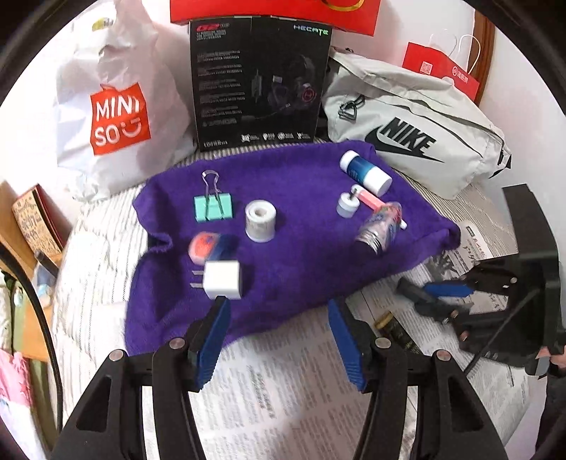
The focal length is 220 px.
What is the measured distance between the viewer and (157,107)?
196mm

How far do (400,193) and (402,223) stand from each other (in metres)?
0.06

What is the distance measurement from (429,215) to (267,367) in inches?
10.26

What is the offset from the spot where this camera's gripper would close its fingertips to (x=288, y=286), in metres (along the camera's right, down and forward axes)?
(0.008, 0.003, 0.066)

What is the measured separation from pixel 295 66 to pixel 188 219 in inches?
10.88

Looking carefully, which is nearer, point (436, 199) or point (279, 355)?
point (279, 355)

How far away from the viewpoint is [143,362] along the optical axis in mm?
66

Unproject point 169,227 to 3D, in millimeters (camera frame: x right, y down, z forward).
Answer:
(-120, -20, 215)

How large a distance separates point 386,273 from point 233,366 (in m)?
0.17

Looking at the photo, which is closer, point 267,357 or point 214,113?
point 267,357

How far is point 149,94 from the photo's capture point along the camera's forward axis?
0.17 m

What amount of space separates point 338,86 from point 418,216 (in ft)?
0.83

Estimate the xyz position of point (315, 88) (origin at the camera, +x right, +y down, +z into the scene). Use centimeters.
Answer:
(5.9, -25.9, 28.7)

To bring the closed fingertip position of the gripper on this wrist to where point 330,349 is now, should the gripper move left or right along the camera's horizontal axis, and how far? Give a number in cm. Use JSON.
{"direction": "right", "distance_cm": 4.4}

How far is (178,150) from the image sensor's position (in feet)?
0.97

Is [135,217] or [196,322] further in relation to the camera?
[135,217]

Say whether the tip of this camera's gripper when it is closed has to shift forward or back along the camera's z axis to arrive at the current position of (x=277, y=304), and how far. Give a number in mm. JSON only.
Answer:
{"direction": "forward", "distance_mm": 50}

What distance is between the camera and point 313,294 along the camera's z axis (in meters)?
0.19

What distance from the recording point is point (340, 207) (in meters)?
0.25

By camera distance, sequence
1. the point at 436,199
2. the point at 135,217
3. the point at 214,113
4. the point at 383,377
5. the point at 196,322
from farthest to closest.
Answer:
1. the point at 436,199
2. the point at 214,113
3. the point at 135,217
4. the point at 196,322
5. the point at 383,377

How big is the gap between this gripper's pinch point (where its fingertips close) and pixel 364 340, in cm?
6.4

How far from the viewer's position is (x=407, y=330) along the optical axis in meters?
0.18

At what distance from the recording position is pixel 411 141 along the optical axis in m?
0.28

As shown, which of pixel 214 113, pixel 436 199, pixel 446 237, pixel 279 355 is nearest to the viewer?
pixel 279 355

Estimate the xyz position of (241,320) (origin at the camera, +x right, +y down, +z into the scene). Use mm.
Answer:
(-28, 56, 155)

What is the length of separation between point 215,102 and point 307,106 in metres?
0.15

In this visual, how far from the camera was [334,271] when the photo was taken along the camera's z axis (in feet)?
0.68
